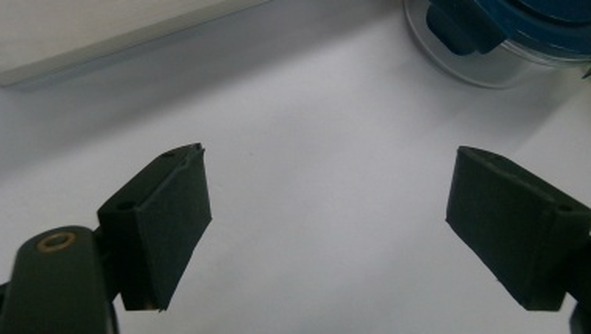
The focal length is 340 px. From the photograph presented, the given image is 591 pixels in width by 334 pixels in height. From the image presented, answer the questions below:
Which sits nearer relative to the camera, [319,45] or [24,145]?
[24,145]

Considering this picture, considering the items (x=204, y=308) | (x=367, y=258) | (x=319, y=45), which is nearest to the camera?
(x=204, y=308)

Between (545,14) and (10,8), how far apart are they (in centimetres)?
28.8

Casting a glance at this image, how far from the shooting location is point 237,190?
187 mm

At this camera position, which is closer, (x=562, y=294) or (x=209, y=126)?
(x=562, y=294)

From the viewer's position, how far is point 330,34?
23.5 centimetres

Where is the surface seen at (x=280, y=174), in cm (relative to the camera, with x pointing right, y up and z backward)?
(-0.8, -0.5, -19.5)

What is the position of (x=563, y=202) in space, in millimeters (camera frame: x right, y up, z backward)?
(58, -8, -71)

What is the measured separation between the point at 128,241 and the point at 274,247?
4.50 inches

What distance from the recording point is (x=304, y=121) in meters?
0.209

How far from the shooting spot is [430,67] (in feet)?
0.799

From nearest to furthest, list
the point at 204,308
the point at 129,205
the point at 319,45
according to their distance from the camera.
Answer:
the point at 129,205 < the point at 204,308 < the point at 319,45

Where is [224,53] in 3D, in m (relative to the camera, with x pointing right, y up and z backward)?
(-0.044, 0.071, -0.213)

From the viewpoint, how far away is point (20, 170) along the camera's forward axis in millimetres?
169

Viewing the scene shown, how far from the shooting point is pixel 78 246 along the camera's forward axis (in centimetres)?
6.8

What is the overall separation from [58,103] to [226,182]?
0.098 meters

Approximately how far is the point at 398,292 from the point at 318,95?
0.128 metres

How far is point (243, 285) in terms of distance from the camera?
0.172m

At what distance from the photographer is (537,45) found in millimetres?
186

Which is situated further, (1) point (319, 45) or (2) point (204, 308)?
(1) point (319, 45)

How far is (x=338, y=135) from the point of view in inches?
8.29

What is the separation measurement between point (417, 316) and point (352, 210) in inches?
2.71

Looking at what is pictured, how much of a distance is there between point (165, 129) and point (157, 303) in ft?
0.426
